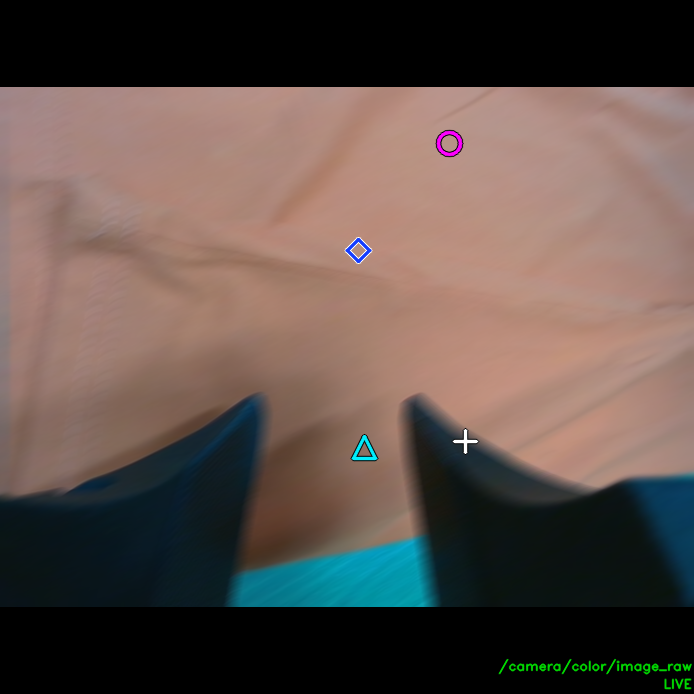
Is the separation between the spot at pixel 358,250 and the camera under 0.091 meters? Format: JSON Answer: {"result": false}
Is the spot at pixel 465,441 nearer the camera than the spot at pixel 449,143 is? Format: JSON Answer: {"result": true}
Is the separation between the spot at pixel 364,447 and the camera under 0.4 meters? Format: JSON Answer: {"result": true}
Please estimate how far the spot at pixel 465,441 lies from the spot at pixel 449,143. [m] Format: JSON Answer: {"result_m": 0.177}
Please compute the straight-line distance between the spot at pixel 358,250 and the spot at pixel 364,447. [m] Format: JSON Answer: {"result_m": 0.087}
